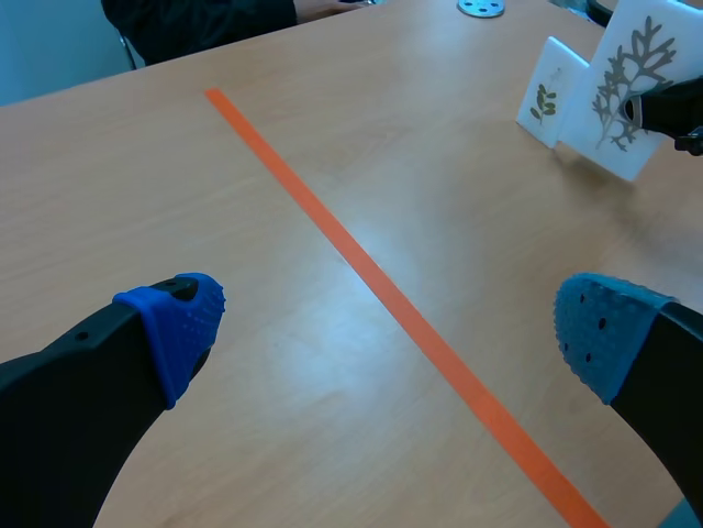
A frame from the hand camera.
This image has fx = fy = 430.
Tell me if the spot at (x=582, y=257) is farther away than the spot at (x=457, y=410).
Yes
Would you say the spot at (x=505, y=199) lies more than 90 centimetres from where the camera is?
No
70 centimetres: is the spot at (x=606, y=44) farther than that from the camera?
No
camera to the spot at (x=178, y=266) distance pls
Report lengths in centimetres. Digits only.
36.2
